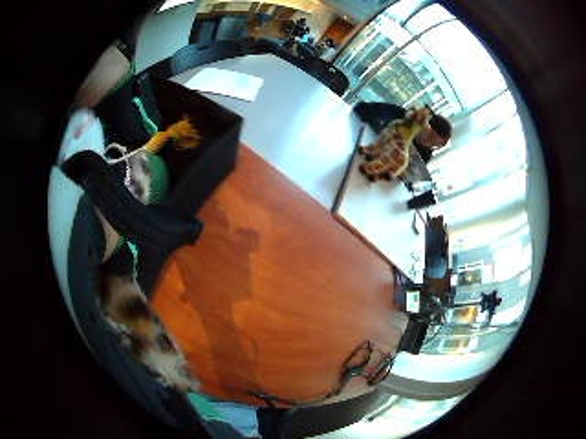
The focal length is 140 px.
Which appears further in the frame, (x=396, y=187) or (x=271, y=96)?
(x=396, y=187)

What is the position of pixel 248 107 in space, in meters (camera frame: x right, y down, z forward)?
(-0.160, -0.339, 0.363)

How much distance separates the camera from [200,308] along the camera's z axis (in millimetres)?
189

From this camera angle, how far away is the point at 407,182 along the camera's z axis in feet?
2.110

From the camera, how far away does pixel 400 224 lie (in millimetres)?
528

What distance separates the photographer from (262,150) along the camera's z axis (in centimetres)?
34.6

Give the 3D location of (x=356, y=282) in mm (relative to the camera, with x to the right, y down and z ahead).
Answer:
(172, 209, 358)

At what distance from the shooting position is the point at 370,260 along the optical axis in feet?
1.339

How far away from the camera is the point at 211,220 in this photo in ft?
0.803

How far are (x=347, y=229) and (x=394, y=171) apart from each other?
24.0 cm

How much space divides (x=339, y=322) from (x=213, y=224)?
40.0 cm

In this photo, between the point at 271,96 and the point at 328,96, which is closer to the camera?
the point at 271,96

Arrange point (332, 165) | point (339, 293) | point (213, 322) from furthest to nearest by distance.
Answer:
point (332, 165) > point (339, 293) > point (213, 322)

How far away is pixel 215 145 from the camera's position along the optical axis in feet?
0.486

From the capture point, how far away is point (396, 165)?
1.170ft

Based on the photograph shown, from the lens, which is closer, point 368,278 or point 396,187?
point 368,278

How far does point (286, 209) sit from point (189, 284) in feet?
0.852

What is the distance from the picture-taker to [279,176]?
1.111ft

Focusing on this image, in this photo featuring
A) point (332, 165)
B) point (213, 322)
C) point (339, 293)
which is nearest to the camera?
point (213, 322)

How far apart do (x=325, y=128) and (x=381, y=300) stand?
685mm

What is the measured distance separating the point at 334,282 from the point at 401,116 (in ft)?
2.778

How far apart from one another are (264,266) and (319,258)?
13.5 centimetres

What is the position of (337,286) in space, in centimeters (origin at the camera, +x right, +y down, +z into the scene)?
(10.7, 19.8, 32.9)
